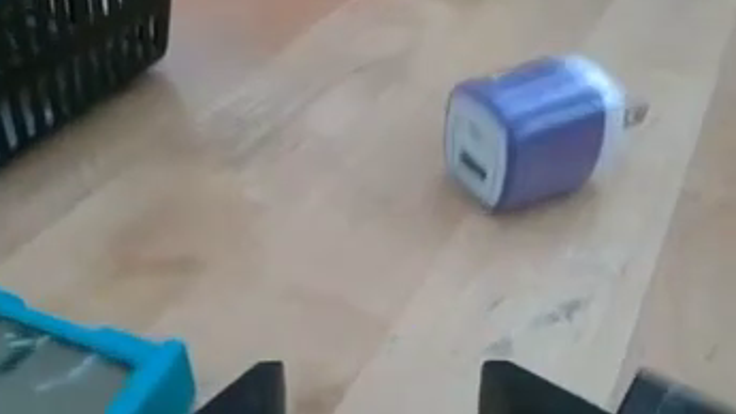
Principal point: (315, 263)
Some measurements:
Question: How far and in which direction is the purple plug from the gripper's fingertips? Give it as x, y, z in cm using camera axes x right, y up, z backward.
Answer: (4.2, 5.0, -5.4)

